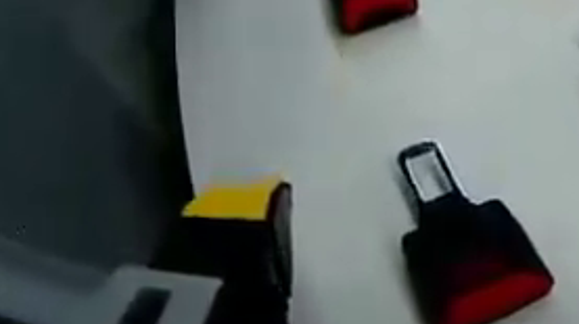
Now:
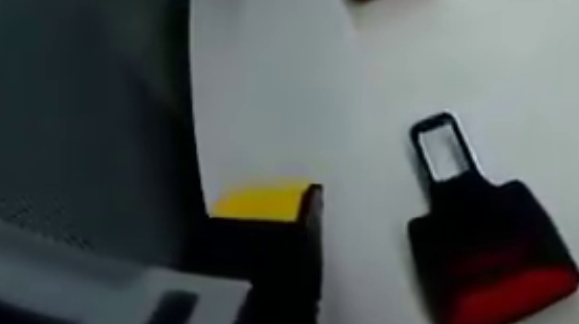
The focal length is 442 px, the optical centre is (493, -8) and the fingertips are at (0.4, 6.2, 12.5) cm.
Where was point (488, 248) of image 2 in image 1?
[472, 258]
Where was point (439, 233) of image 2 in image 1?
[429, 246]
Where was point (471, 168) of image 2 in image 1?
[454, 189]
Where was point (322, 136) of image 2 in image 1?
[316, 161]
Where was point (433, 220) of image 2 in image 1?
[422, 235]
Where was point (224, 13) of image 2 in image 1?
[212, 39]
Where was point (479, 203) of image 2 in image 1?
[462, 220]
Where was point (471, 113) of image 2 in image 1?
[451, 141]
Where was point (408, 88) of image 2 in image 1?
[392, 119]
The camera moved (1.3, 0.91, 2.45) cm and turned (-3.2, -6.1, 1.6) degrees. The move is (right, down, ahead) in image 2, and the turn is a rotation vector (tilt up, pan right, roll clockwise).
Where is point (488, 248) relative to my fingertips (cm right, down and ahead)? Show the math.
Same point in image 1: (472, 258)
Lens distortion: noticeable, but triangulation still works here
Corrected for the turn = (472, 258) rotated by (3.2, 6.1, -1.6) degrees = (526, 226)
Disparity in x = 526 - 488 = 38 px
Pixels from centre = 526 - 493 = 33 px
Depth = (focal length * move right - pixels from centre * move ahead) / disparity = (442 * 1.3 - 33 * 2.45) / 38 = (574.6 - 80.85) / 38 = 493.75 / 38 = 13.0 cm
Right of the camera ≈ -0.1 cm
Down from the camera ≈ 8.6 cm
From the fingertips = (right, down, depth) - fingertips = (-0.1, 8.6, 13.0) - (0.4, 6.2, 12.5) = (-0.5, 2.4, 0.5) cm
Between the fingers? no
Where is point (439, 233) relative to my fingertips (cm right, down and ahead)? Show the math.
Same point in image 1: (429, 246)
Lens distortion: noticeable, but triangulation still works here
Corrected for the turn = (429, 246) rotated by (3.2, 6.1, -1.6) degrees = (484, 213)
Disparity in x = 484 - 439 = 45 px
Pixels from centre = 484 - 493 = -9 px
Depth = (focal length * move right - pixels from centre * move ahead) / disparity = (442 * 1.3 - (-9) * 2.45) / 45 = (574.6 - (-22.05)) / 45 = 596.65 / 45 = 13.3 cm
Right of the camera ≈ -1.8 cm
Down from the camera ≈ 8.2 cm
From the fingertips = (right, down, depth) - fingertips = (-1.8, 8.2, 13.3) - (0.4, 6.2, 12.5) = (-2.2, 2.0, 0.8) cm
Between the fingers? no
